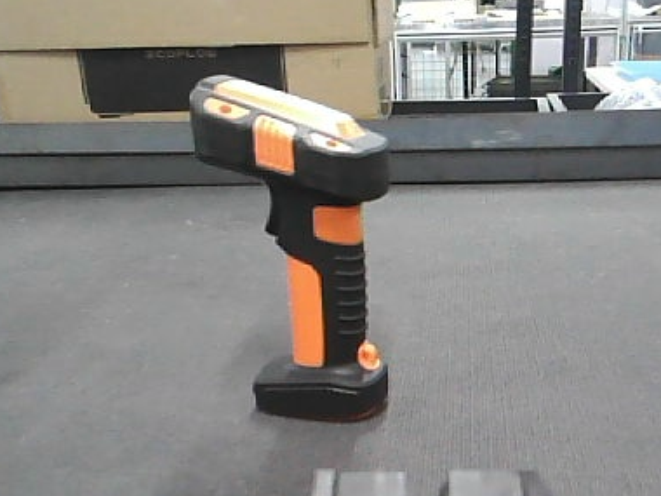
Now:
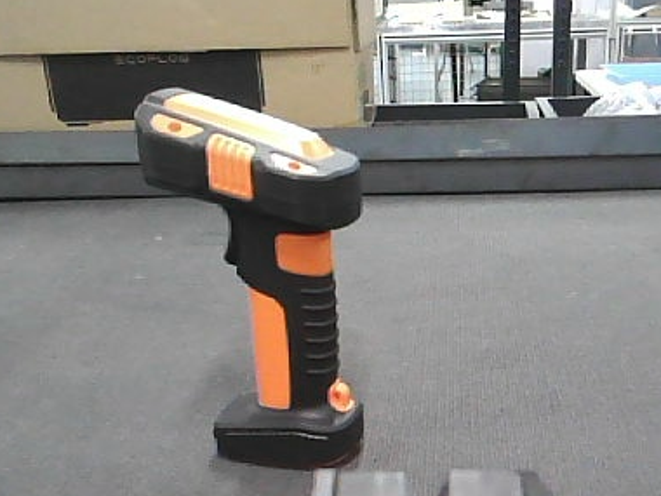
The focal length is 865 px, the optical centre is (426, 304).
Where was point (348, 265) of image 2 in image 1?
[372, 245]
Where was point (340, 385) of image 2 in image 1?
[368, 346]
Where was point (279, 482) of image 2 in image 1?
[314, 432]
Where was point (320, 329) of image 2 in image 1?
[351, 294]
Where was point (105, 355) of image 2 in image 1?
[147, 325]
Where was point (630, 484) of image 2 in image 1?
[631, 434]
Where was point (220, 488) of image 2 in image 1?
[260, 436]
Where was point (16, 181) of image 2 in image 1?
[51, 170]
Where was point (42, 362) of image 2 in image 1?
[90, 331]
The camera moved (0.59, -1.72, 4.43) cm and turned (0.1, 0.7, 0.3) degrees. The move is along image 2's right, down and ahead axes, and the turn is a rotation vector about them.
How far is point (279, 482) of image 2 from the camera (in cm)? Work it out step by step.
Same point in image 1: (314, 432)
Lens distortion: small
Without the rotation = (314, 432) rotated by (-0.1, -0.7, -0.3) degrees = (304, 434)
Parallax in y = 434 - 482 = -48 px
Pixels from centre = 434 - 304 = 130 px
Depth = (focal length * move down - pixels from centre * move ahead) / parallax = (865 * (-1.72) - 130 * 4.43) / (-48) = (-1487.8 - 575.9) / (-48) = -2063.7 / (-48) = 43.0 cm
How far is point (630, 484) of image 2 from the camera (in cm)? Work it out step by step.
Same point in image 1: (631, 434)
Lens distortion: small
Without the rotation = (631, 434) rotated by (-0.1, -0.7, -0.3) degrees = (621, 434)
Parallax in y = 434 - 484 = -50 px
Pixels from centre = 434 - 304 = 130 px
Depth = (focal length * move down - pixels from centre * move ahead) / parallax = (865 * (-1.72) - 130 * 4.43) / (-50) = (-1487.8 - 575.9) / (-50) = -2063.7 / (-50) = 41.3 cm
